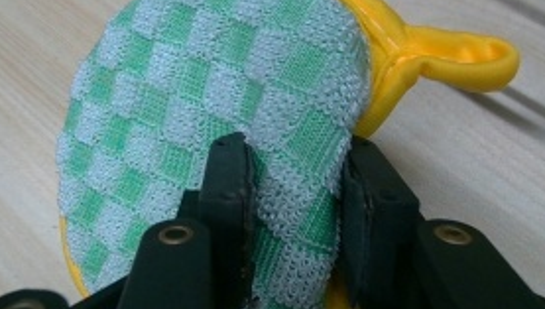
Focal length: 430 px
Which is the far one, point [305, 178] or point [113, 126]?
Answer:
point [113, 126]
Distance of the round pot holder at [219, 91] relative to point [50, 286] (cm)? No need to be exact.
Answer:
11
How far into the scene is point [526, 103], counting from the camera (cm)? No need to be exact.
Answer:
14
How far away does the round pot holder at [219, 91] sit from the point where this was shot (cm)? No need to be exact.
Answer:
9
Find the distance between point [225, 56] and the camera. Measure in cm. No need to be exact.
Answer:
10
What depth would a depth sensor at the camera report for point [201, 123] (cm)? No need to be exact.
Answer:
10
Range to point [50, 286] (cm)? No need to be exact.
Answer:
15
